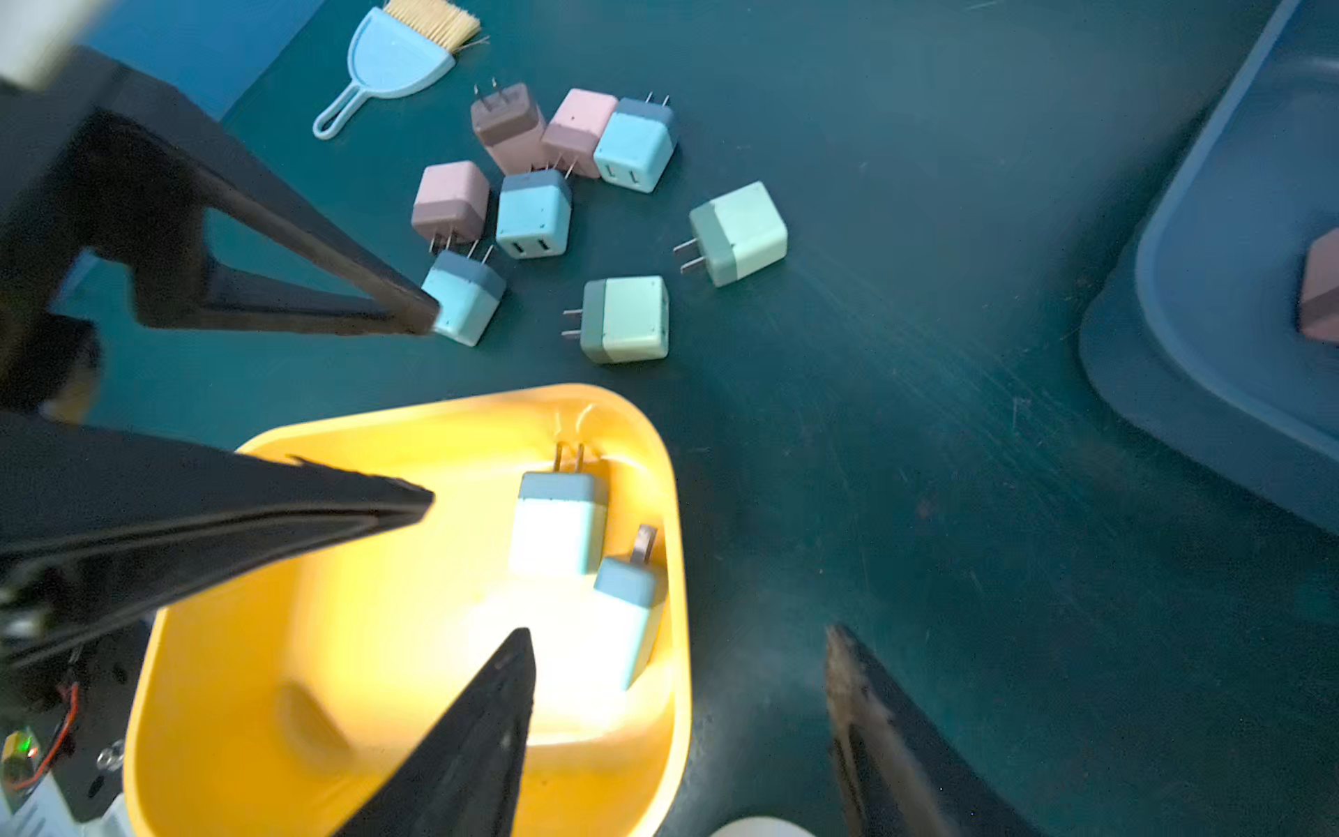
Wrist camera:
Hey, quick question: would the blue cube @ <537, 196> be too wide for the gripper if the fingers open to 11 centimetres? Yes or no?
no
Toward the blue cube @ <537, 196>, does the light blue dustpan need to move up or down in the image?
down
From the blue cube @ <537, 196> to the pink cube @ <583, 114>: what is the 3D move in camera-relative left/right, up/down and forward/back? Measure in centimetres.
right: 2.7 centimetres, then up: 5.6 centimetres, then forward: 1.4 centimetres
